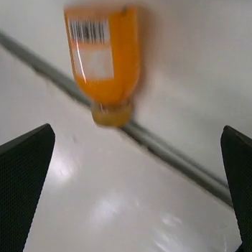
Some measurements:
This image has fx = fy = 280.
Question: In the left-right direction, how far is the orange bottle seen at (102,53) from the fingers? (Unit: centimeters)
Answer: 3.2 cm to the left

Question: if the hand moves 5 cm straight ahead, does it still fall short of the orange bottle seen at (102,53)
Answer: yes

